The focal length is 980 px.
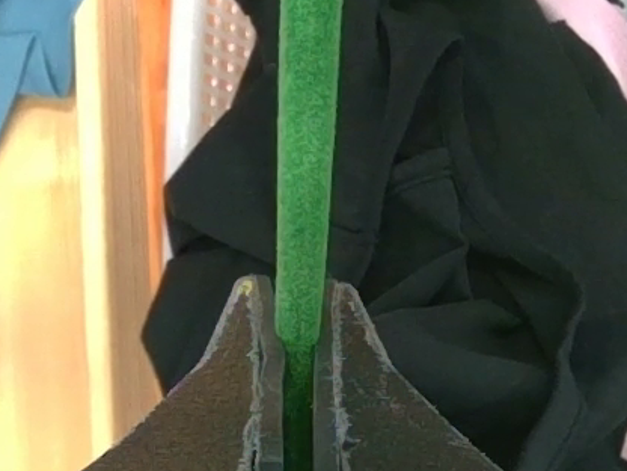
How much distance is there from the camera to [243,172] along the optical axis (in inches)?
16.97

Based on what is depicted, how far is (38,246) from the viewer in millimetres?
620

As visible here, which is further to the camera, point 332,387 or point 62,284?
point 62,284

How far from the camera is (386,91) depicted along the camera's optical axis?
0.390 m

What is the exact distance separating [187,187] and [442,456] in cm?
36.8

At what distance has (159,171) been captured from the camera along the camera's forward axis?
60.3 cm

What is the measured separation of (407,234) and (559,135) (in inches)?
3.11

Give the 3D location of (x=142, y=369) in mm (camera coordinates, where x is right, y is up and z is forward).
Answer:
(-100, -77, 575)

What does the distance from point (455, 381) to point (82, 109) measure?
0.295 meters

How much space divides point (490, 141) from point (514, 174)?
1.7cm

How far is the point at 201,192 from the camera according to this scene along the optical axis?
43.9cm

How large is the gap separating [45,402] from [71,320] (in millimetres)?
53

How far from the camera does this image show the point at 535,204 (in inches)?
15.09

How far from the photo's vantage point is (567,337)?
14.38 inches

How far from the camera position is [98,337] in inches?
21.58

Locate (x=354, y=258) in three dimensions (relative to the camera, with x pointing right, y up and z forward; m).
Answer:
(0.015, -0.009, 0.373)

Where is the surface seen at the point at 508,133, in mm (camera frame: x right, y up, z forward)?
(78, 41, 394)

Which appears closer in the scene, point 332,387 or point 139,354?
point 332,387

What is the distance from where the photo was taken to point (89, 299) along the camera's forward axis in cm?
55.2

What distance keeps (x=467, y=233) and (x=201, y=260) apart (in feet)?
0.420
